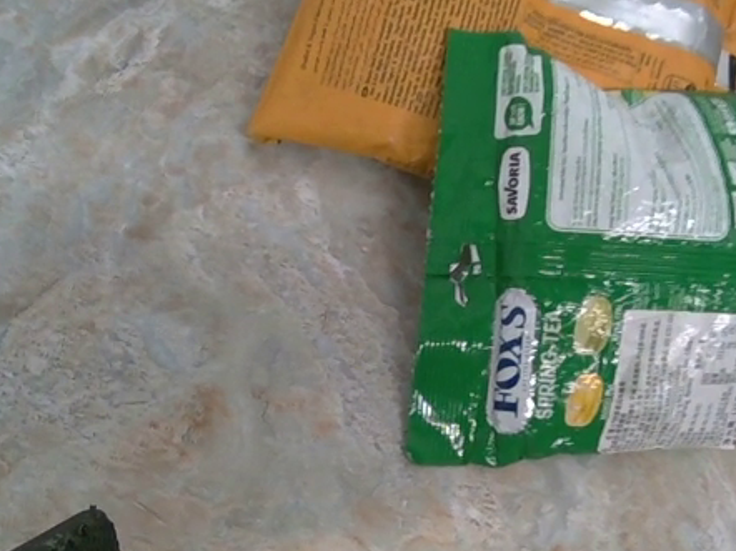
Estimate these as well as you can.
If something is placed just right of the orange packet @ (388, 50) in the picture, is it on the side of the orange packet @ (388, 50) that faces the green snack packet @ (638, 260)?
Yes
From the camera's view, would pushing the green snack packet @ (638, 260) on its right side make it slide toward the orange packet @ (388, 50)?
Yes
